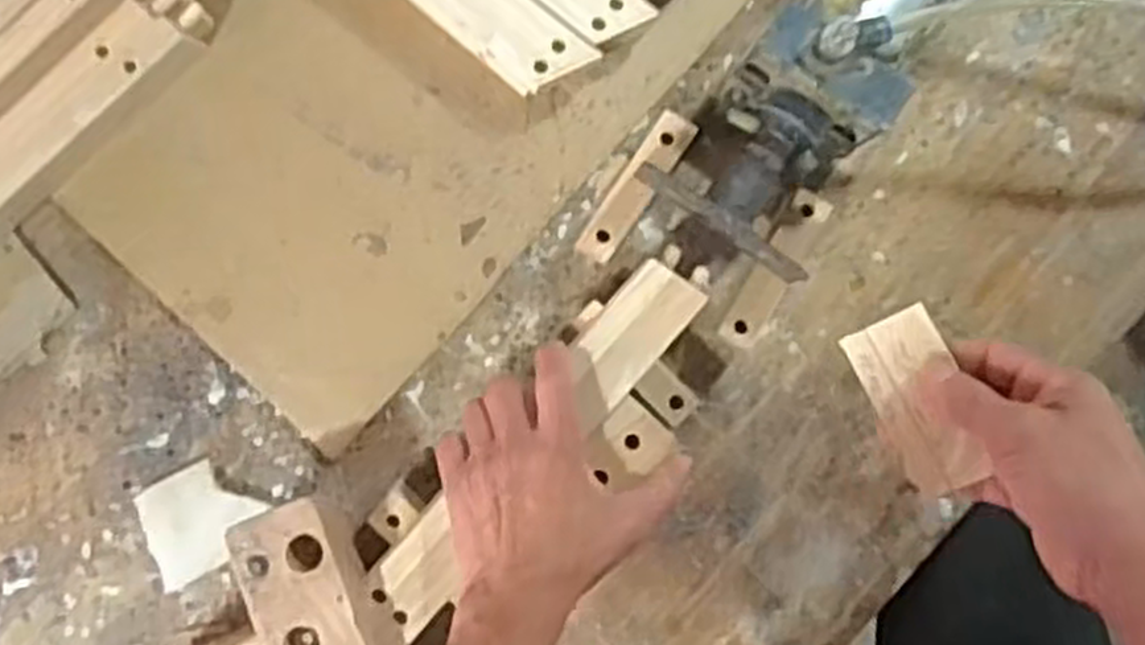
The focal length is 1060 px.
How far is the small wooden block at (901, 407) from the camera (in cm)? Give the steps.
Edges: (881, 319), (967, 498)
Real size ≈ 9.9 cm
Apparent size = √((967 - 881)² + (498 - 319)²) = 199 px
Depth = focal length · real size / apparent size = 1060 · 9.9 / 199 = 52.7 cm
